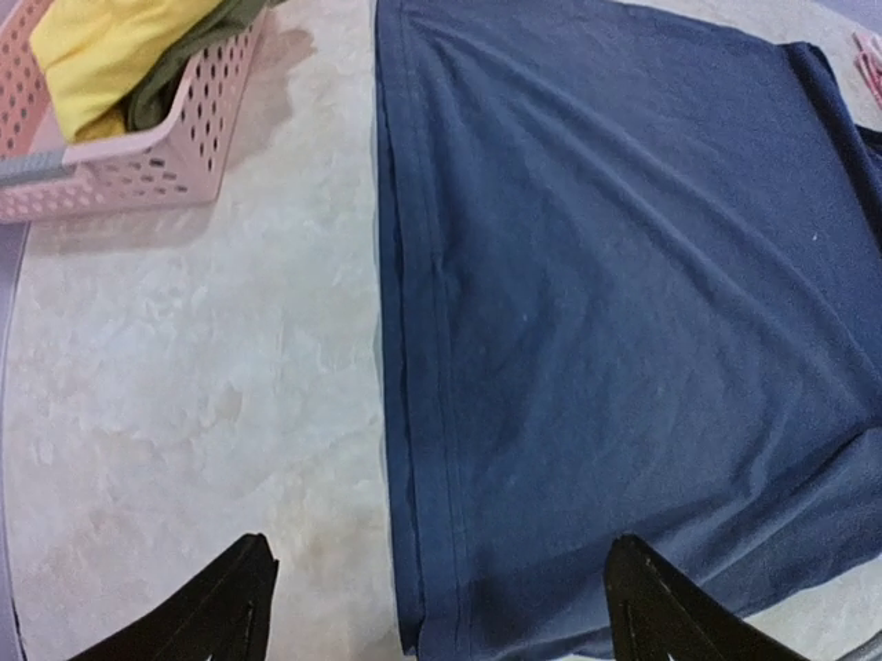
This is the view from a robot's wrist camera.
From what you can see on screen, is the yellow garment at 97,47 up or down from the basket at 170,164?
a. up
b. down
a.
Is the gripper situated to the left of the yellow garment at 97,47?
a. Yes
b. No
b.
Name the horizontal direction in the image that the basket at 170,164 should be moved to align with the gripper.
a. left
b. right
b.
